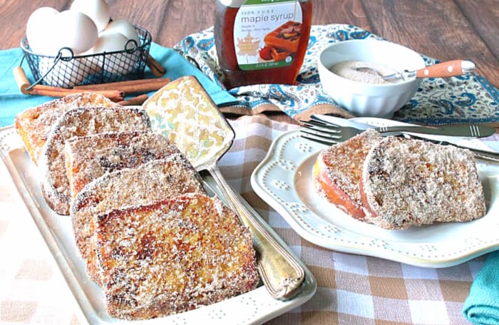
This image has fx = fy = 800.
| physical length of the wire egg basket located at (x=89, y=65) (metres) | 0.135 |
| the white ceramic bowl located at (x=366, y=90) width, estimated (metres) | 0.103 |
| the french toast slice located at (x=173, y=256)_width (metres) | 0.109 |
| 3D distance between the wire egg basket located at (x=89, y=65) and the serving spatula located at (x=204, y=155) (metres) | 0.214 |
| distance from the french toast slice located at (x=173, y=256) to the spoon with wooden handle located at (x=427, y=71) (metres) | 0.347 |
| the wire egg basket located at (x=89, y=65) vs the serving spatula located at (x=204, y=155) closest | serving spatula |
